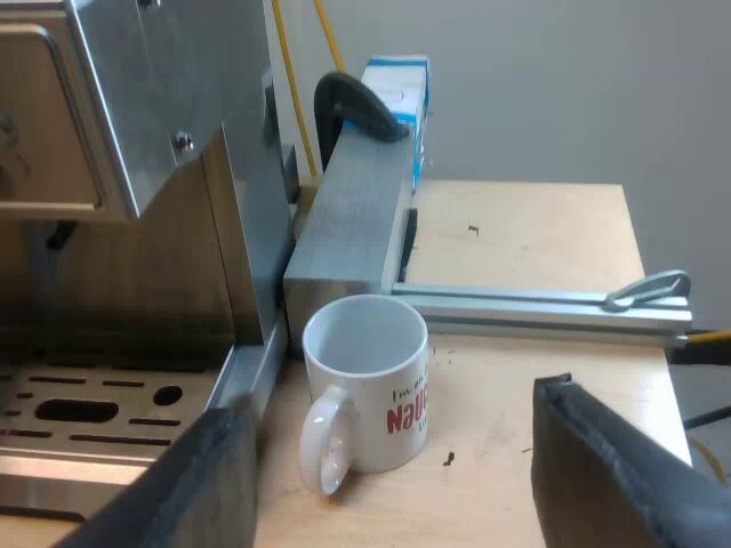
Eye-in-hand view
Width across the white mug @ (370, 395), please.
Answer:
My estimate is 2.9 inches.
How far from the camera would you say the blue-and-white box @ (401, 85) is?
Answer:
Estimated at 31.6 inches.
Can you estimate how long the white mug @ (370, 395) is?
Answer:
Estimated 4.7 inches.
